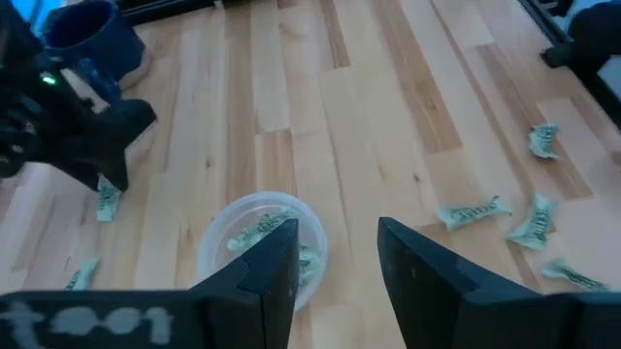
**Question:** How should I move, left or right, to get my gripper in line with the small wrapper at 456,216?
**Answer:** Aligning the TCP with the small wrapper at 456,216 requires a shift to the right.

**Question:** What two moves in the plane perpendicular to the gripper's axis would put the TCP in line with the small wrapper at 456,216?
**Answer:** Aligning the claw with the small wrapper at 456,216 in gripper coordinates takes 11.8 centimeters to the right and 7.2 centimeters down.

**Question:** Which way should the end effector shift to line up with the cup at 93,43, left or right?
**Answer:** To center on the cup at 93,43, the arm must translate left.

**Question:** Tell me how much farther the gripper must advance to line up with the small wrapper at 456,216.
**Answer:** The remaining forward travel before the fingers are even with the small wrapper at 456,216 is 15.5 centimeters.

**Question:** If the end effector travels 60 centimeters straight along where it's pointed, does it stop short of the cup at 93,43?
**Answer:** No.

